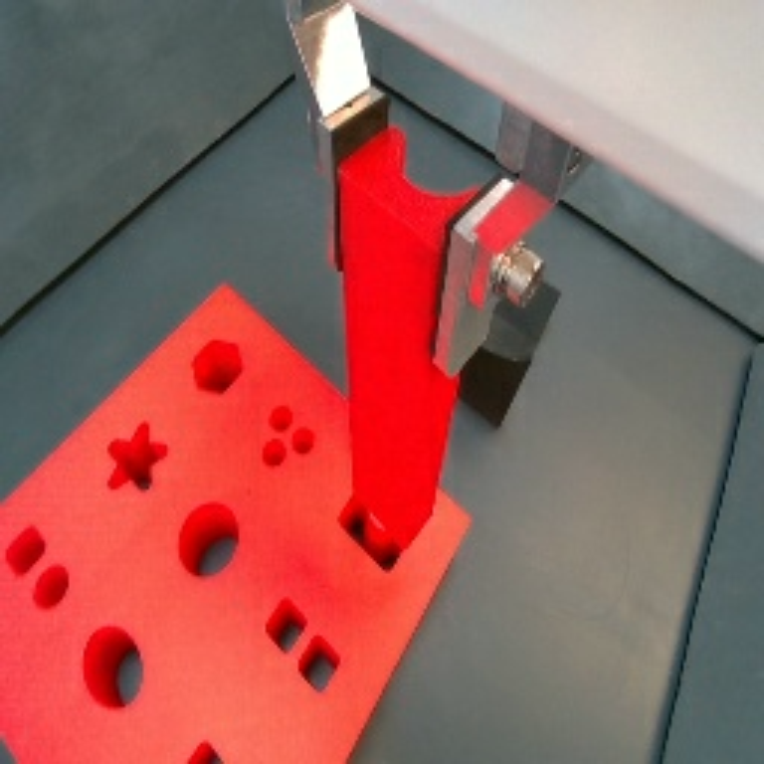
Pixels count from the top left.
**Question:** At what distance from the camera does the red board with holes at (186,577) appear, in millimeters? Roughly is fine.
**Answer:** 269 mm

